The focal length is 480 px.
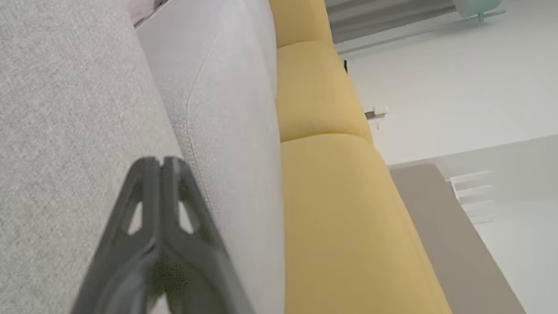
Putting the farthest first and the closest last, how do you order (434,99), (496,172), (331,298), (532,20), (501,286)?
(532,20) → (434,99) → (496,172) → (501,286) → (331,298)

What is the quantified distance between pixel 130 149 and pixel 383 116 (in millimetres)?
2318

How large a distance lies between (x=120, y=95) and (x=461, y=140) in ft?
6.70

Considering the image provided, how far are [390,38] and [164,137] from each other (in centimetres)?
342.8

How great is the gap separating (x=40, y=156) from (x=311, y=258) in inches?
41.45

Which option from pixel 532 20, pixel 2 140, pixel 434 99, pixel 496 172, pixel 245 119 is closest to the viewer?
pixel 2 140

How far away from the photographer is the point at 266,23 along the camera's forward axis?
2.11m

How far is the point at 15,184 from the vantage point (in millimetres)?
163

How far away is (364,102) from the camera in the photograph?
271.5cm

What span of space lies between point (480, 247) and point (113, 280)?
65.81 inches

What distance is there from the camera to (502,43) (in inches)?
118.16

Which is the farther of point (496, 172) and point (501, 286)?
point (496, 172)

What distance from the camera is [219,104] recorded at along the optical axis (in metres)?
0.75

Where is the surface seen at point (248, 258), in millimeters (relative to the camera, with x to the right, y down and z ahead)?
(-47, 153, 735)

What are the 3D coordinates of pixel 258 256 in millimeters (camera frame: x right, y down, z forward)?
(-34, 157, 775)

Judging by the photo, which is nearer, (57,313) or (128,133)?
(57,313)

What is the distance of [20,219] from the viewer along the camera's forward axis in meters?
0.16

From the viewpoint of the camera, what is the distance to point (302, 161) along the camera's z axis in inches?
64.84

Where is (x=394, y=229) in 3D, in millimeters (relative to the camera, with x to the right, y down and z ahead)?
(275, 178, 1292)

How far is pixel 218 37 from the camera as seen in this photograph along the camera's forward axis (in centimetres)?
98.9

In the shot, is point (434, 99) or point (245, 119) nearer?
point (245, 119)

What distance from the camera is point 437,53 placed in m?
3.09

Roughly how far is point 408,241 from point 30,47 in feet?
3.87
